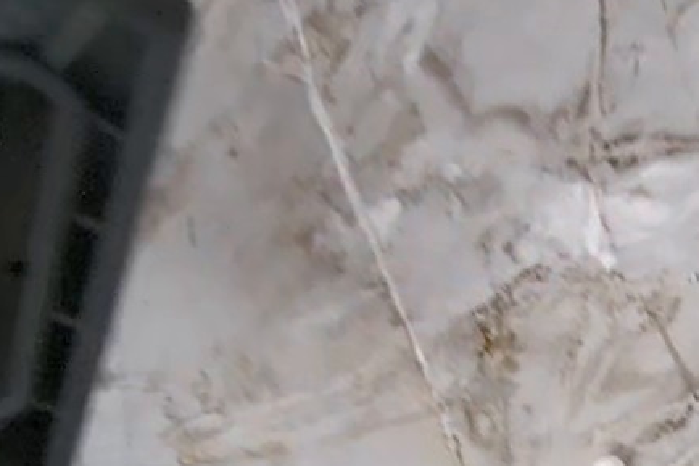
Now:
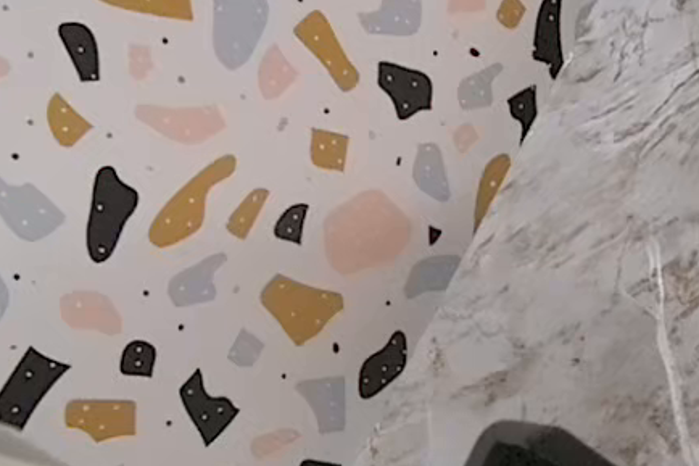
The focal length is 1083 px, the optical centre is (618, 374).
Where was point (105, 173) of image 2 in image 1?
out of view
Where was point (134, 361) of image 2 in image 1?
out of view
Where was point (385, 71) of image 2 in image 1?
out of view
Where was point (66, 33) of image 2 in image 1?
out of view
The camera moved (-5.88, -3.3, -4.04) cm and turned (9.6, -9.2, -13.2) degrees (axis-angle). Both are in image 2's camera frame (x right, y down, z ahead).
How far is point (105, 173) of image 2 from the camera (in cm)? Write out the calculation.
Same point in image 1: out of view, so can't triangulate
Depth ~ 62.4 cm
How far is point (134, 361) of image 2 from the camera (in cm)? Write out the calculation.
Same point in image 1: out of view, so can't triangulate
Depth ~ 66.1 cm
